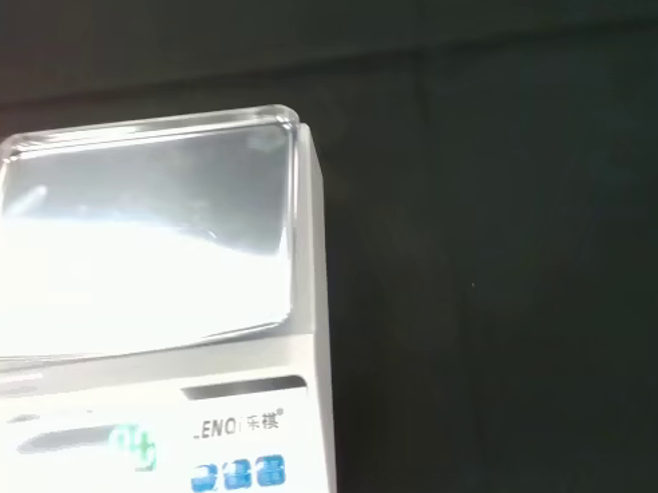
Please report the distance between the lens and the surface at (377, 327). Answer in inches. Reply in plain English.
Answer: The camera sees the surface at (377, 327) at a depth of 18.4 in.
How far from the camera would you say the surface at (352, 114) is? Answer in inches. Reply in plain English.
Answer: Seen from the camera, the surface at (352, 114) lies at a depth of 23.0 in.
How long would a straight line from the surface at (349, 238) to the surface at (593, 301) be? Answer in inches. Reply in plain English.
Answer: The Euclidean distance from the surface at (349, 238) to the surface at (593, 301) measures 5.9 in.
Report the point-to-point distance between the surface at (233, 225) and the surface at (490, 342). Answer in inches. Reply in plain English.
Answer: The straight-line distance between the surface at (233, 225) and the surface at (490, 342) is 6.1 in.
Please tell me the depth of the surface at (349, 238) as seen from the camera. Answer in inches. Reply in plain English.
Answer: Relative to the camera, the surface at (349, 238) sits at a depth of 20.2 in.
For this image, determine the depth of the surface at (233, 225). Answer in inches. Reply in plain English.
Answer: The camera sees the surface at (233, 225) at a depth of 17.2 in.
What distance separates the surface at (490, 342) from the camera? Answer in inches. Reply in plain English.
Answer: The image puts the surface at (490, 342) at a depth of 17.7 in.
